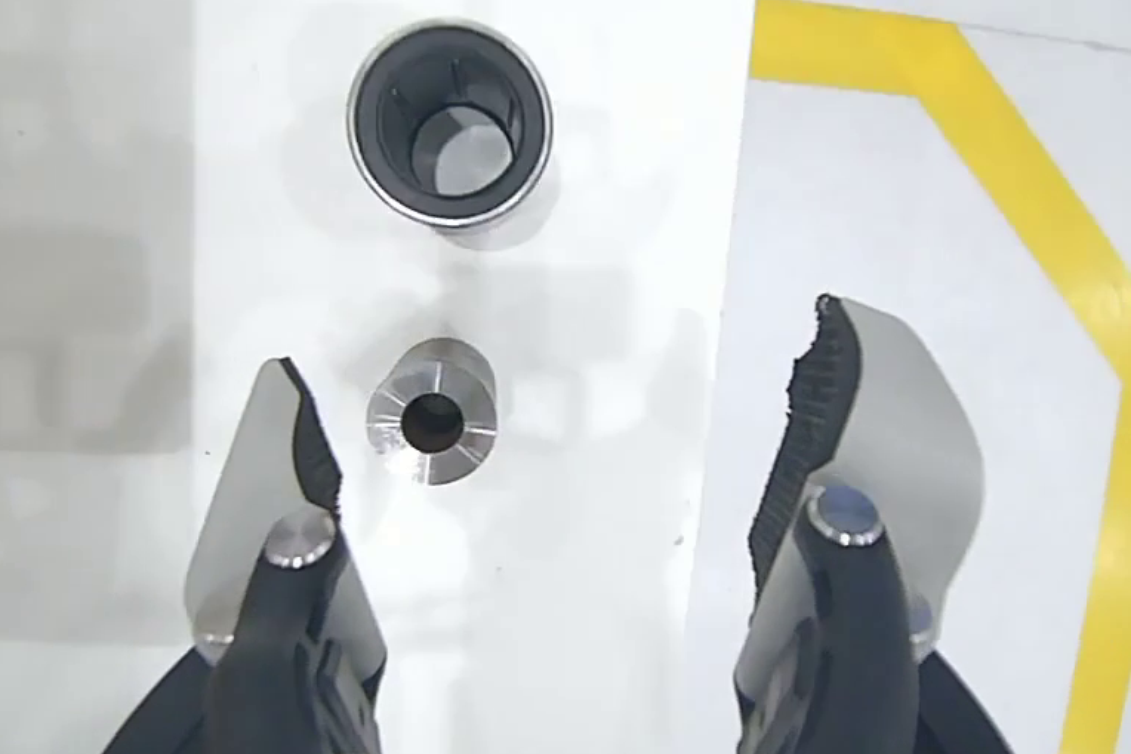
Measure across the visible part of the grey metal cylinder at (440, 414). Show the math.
Real size ~ 3.8 cm
Endpoints: (388, 375), (489, 452)
Apparent size = sqrt((489 - 388)**2 + (452 - 375)**2) = 127 px
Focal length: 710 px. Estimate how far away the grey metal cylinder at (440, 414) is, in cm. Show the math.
Depth = focal length * real size / apparent size = 710 * 3.8 / 127 = 21.2 cm
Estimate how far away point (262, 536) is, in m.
0.09
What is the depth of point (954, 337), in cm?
89.6
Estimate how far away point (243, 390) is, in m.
0.25
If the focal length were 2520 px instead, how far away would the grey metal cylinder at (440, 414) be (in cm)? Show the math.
Depth = focal length * real size / apparent size = 2520 * 3.8 / 127 = 75.4 cm
